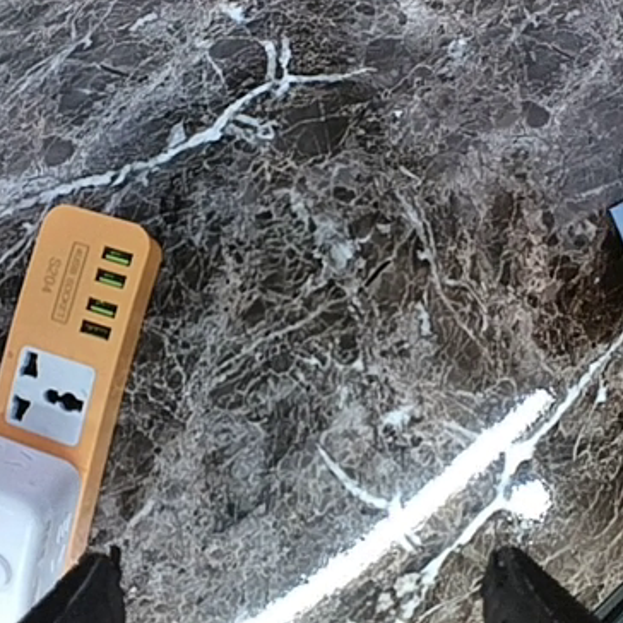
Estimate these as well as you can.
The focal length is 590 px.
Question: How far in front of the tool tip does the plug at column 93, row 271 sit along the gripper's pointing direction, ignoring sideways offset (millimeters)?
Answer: About 147 mm.

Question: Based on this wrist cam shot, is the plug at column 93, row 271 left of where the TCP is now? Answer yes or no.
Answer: Yes.

